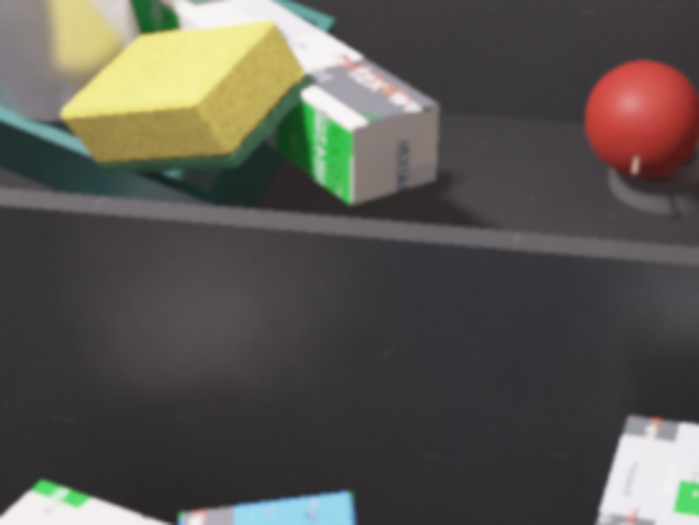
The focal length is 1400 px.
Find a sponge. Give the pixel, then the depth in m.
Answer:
(190, 99), 0.566 m

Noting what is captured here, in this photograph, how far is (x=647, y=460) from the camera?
0.420m

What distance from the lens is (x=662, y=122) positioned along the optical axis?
713 millimetres

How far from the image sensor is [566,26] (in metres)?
0.817

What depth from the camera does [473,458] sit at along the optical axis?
0.498 m

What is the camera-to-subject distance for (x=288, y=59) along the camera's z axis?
1.962ft

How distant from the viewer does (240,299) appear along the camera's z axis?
485mm
